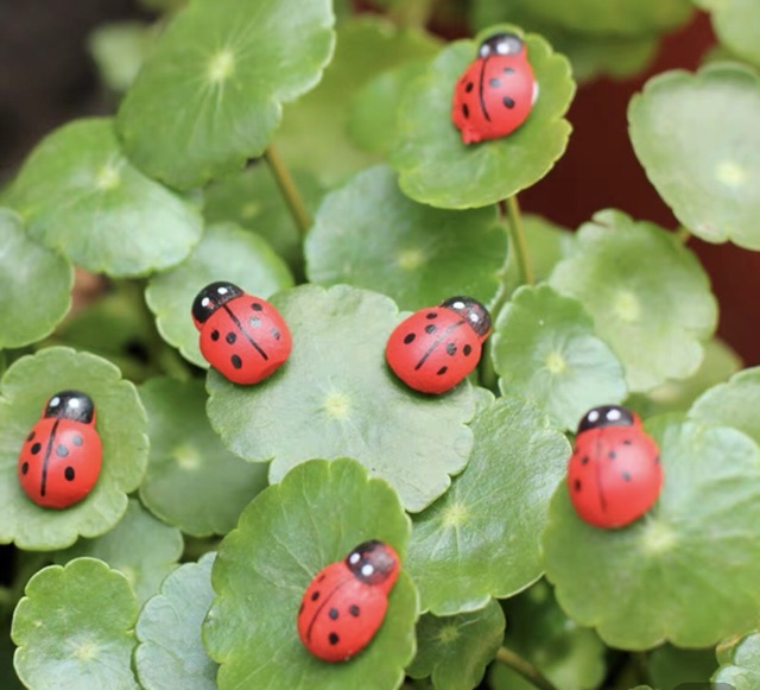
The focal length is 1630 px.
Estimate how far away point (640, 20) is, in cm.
26.0
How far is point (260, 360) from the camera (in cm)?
18.1
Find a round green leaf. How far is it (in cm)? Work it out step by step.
Location: (344, 399)
Edge pixels: (211, 371), (468, 449)
Size in pixels = √((468 - 211)² + (449 - 371)²) = 269 px
Actual size ≈ 3.0 cm
Distance = focal length × actual size / size in pixels = 1630 × 3.0 / 269 = 18.2 cm
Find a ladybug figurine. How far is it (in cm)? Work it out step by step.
Location: (613, 468)
Edge pixels: (613, 405), (613, 527)
Size in pixels = 527 - 405 = 122 px
Actual size ≈ 1.2 cm
Distance = focal length × actual size / size in pixels = 1630 × 1.2 / 122 = 16.0 cm
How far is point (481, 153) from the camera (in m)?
0.207
